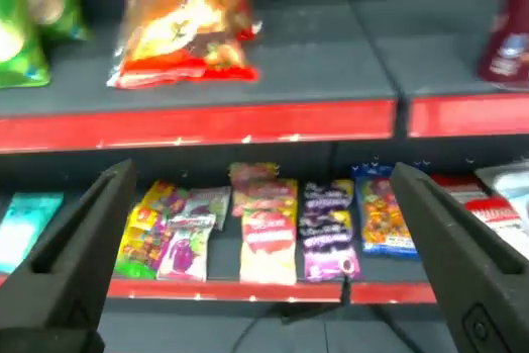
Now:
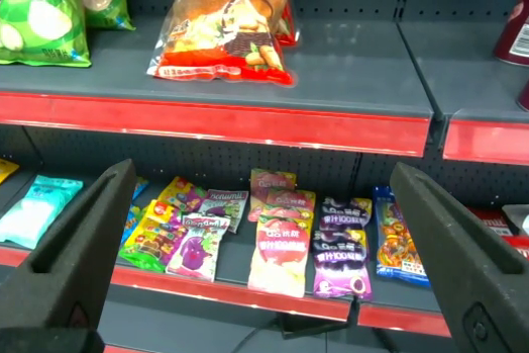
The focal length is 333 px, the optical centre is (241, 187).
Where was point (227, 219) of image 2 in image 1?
[212, 218]
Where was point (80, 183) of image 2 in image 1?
[59, 200]
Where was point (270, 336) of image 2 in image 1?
[269, 323]
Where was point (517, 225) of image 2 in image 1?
[490, 187]
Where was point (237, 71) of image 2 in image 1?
[199, 73]
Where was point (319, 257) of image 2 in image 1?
[306, 243]
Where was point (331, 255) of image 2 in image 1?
[318, 239]
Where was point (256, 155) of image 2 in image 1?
[233, 149]
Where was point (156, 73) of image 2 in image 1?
[117, 84]
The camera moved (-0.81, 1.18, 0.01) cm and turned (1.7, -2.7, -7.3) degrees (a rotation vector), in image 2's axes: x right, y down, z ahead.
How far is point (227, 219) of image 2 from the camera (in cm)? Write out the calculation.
In image 1: (212, 218)
Lens distortion: small
Without the rotation = (212, 218) rotated by (-1.7, 2.7, 7.3) degrees = (223, 225)
Disparity in y = 225 - 219 = 6 px, too small to triangulate
Estimated depth ~ 72.2 cm
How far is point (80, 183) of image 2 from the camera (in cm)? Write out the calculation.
In image 1: (59, 200)
Lens distortion: small
Without the rotation = (59, 200) rotated by (-1.7, 2.7, 7.3) degrees = (78, 188)
Disparity in y = 188 - 183 = 5 px, too small to triangulate
Estimated depth ~ 84.0 cm
